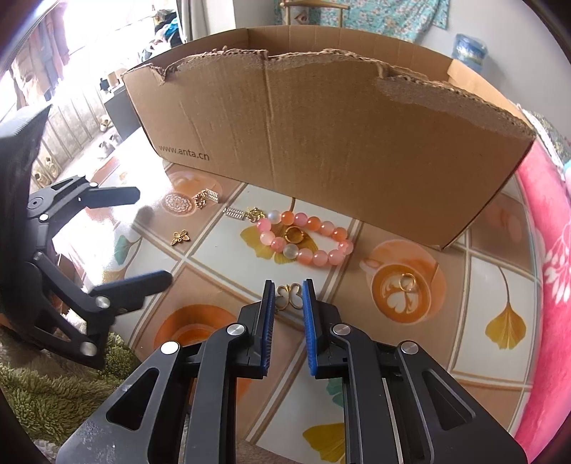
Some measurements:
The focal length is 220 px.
Looking at pixel (134,137) and pixel (316,255), the one further back is pixel (134,137).
The nearer to the camera, of pixel (287,116) and pixel (368,371), is pixel (368,371).
Pixel (153,193) lies at roughly two hundred sixty-eight millimetres from the camera.
Along the camera's viewing axis, pixel (309,230) is two hundred twenty-seven millimetres out.
